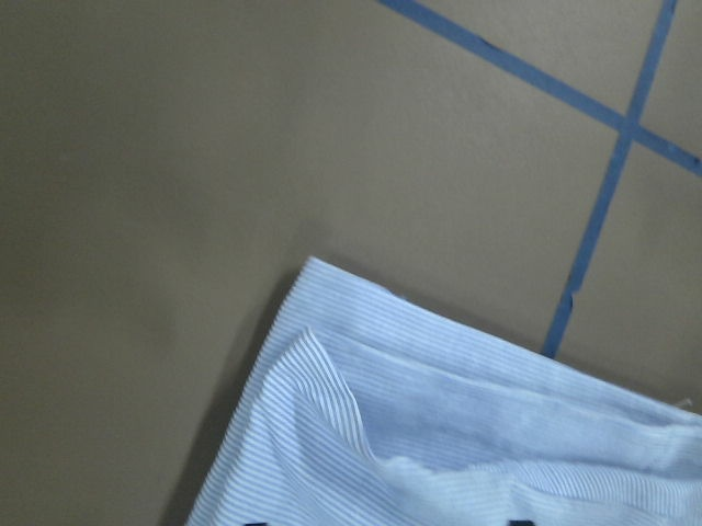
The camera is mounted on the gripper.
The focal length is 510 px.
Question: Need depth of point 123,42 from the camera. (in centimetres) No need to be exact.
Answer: 22

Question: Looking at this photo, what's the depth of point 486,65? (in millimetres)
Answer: 267

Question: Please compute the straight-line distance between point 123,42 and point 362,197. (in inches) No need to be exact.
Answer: 5

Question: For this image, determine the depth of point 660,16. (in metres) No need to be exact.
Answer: 0.29

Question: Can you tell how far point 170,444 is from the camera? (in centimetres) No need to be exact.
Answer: 23

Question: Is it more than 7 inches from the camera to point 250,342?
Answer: yep

